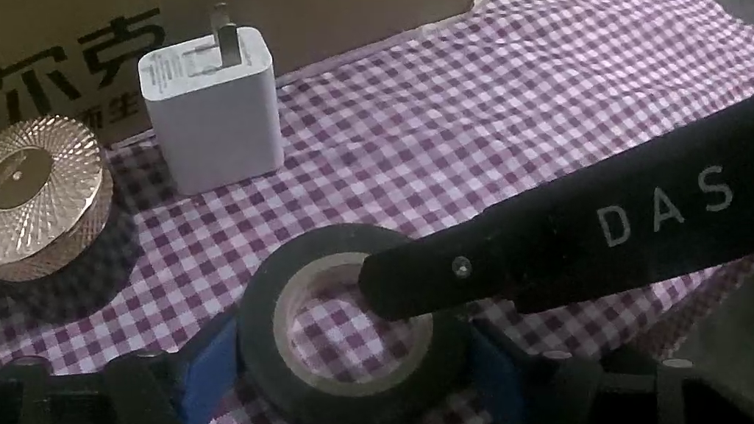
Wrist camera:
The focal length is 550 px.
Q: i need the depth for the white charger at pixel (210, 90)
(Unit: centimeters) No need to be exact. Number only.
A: 16
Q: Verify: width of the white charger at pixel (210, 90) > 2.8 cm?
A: Yes
